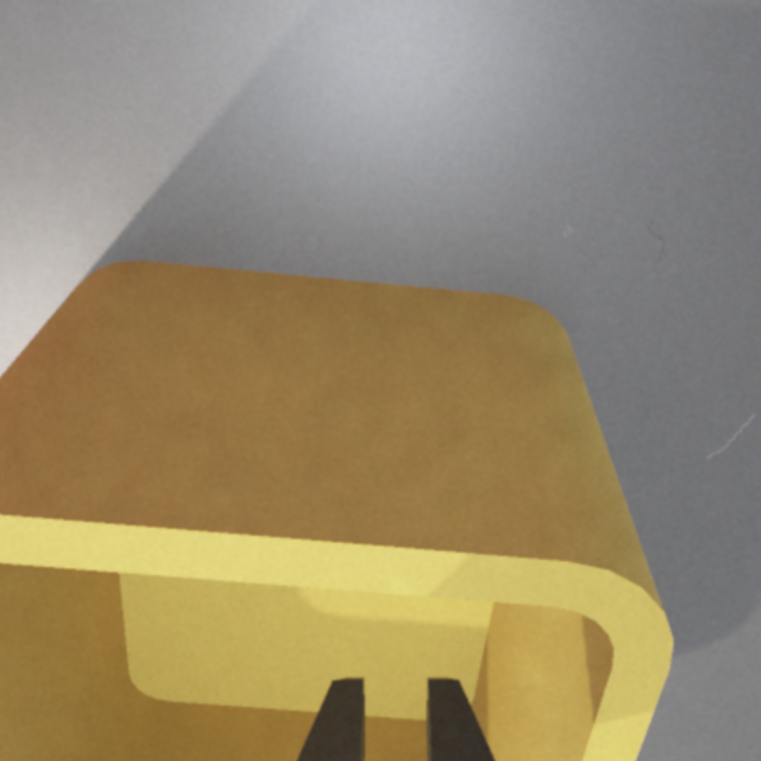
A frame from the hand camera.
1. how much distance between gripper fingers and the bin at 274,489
Around 37 mm, I'd say.
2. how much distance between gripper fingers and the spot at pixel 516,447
Around 40 mm, I'd say.
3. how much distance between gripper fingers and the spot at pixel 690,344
Around 97 mm, I'd say.
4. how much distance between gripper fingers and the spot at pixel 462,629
Around 95 mm, I'd say.
